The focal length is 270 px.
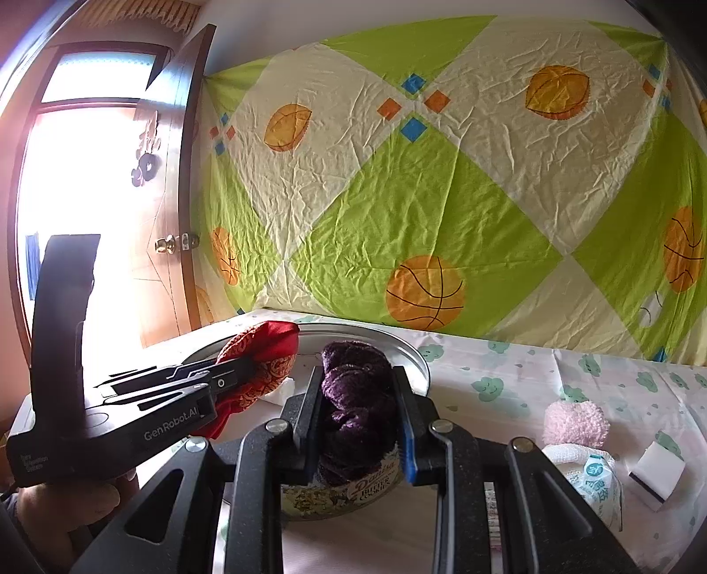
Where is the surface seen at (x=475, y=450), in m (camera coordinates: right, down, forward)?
(0.032, 0.040, 0.061)

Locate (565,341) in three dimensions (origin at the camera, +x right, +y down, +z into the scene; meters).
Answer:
(0.378, 0.067, 0.382)

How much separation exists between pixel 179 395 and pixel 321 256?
1.532ft

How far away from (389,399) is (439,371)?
0.301 meters

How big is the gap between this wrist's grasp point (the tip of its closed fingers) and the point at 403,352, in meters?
0.186

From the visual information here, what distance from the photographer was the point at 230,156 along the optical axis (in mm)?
612

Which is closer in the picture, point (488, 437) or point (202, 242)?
point (488, 437)

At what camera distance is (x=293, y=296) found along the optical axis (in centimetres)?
63.1

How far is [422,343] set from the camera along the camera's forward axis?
0.465m

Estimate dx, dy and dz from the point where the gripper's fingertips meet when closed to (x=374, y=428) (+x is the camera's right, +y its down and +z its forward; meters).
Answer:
(0.005, 0.005, -0.045)

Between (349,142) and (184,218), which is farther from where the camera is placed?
(184,218)

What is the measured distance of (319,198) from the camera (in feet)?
1.695

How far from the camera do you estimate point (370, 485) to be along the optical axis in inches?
6.31

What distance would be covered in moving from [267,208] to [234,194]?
0.143 m

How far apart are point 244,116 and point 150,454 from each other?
781mm

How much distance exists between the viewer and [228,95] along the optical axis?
571mm

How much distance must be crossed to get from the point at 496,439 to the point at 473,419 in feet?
0.134

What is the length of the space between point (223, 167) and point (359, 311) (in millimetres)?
563

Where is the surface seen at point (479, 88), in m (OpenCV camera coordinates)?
(0.208, -0.364, 0.315)

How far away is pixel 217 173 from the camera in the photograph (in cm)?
65.0

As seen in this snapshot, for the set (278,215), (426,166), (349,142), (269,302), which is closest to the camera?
(426,166)

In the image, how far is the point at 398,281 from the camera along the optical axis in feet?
1.600

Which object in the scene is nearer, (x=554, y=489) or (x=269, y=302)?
(x=554, y=489)

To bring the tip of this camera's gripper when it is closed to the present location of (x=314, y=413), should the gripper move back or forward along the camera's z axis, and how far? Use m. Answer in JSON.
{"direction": "back", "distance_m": 0.044}

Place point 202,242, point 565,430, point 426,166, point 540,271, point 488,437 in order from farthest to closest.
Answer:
1. point 202,242
2. point 426,166
3. point 540,271
4. point 488,437
5. point 565,430

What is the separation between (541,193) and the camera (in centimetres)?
32.6

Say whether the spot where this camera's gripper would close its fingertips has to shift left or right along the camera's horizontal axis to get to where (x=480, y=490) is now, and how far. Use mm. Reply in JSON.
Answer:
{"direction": "right", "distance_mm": 27}
